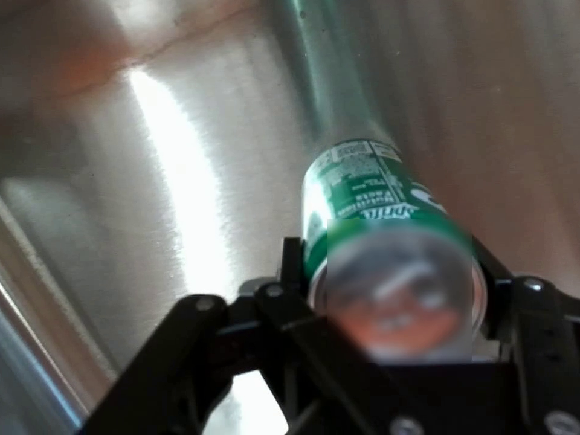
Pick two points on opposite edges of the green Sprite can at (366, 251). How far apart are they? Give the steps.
Physical span: about 5.2 cm
Edge pixels: (304, 253), (471, 248)
Span in pixels = sqrt((471 - 304)^2 + (253 - 248)^2) = 167 px
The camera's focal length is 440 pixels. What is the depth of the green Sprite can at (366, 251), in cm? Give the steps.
Depth = focal length * physical span / span in pixels = 440 * 5.2 / 167 = 13.7 cm
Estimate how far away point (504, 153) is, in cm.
21.3
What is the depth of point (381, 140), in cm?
21.6
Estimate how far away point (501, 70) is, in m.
0.20
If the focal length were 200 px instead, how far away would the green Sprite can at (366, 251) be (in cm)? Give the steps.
Depth = focal length * physical span / span in pixels = 200 * 5.2 / 167 = 6.2 cm
